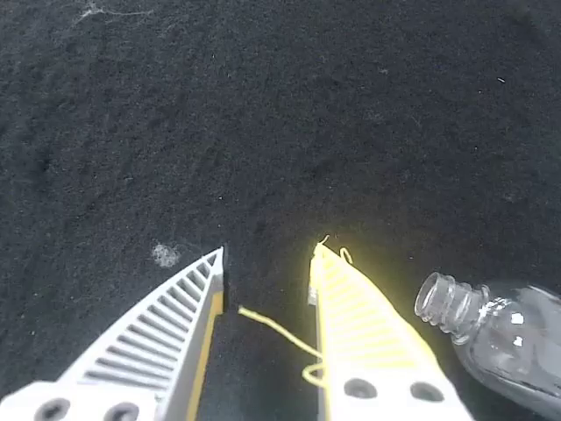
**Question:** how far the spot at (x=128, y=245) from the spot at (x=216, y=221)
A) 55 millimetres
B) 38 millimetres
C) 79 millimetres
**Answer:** B)

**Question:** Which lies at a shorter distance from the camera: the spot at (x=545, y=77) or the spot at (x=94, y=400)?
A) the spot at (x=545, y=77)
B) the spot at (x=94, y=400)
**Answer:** B)

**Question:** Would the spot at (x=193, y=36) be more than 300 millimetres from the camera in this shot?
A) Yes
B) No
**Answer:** B)

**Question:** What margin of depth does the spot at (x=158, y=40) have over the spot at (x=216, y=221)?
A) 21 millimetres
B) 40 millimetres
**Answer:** B)

